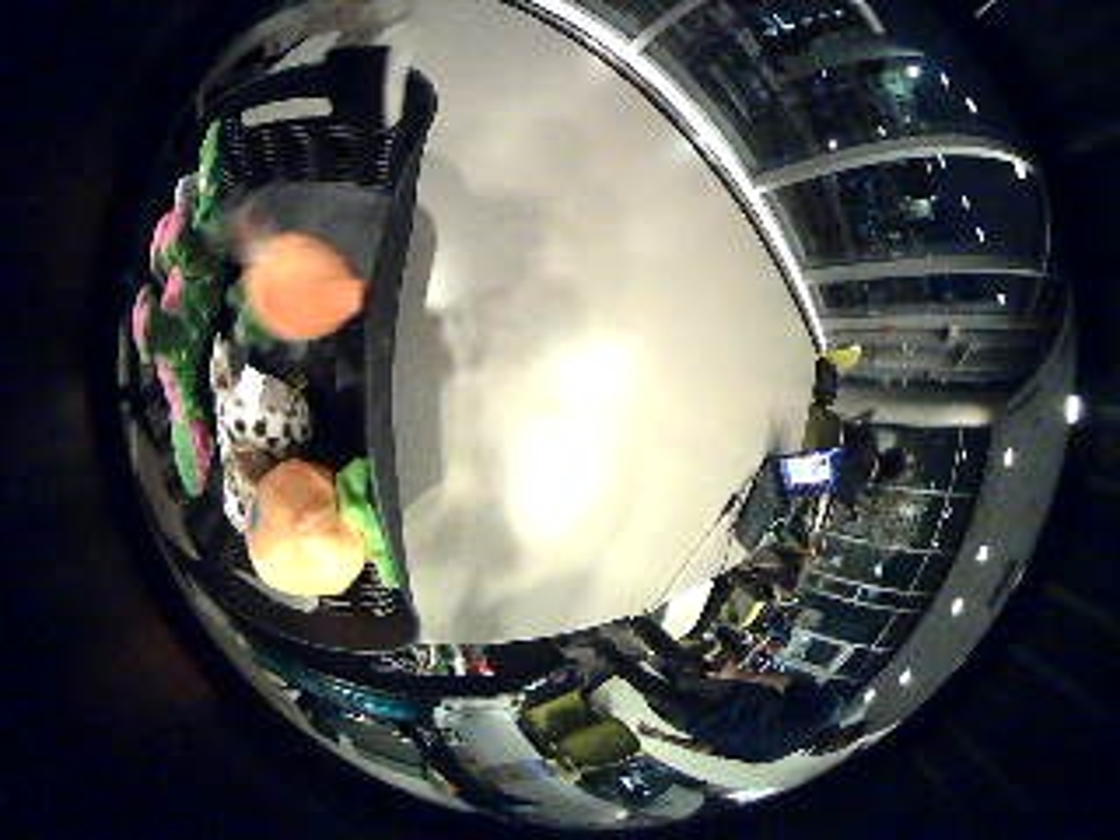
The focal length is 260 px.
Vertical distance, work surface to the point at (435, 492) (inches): 0
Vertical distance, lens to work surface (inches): 10
